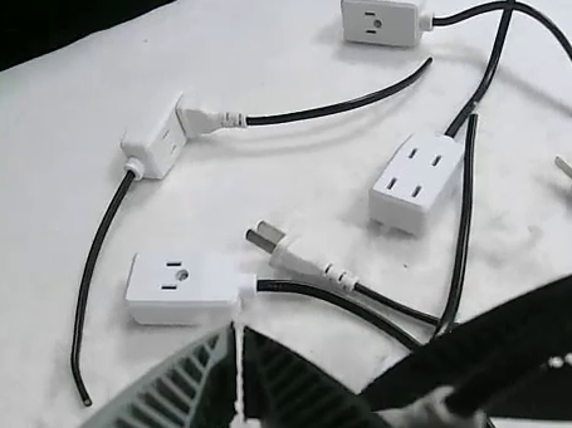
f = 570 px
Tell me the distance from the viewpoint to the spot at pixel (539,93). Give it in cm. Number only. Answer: 31.3
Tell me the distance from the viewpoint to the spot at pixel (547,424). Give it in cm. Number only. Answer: 20.2
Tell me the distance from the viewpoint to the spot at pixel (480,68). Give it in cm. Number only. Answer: 33.4
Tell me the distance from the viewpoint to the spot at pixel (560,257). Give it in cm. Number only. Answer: 24.5
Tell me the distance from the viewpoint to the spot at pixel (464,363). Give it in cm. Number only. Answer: 11.7
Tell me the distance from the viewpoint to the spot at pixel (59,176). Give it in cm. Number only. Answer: 33.4
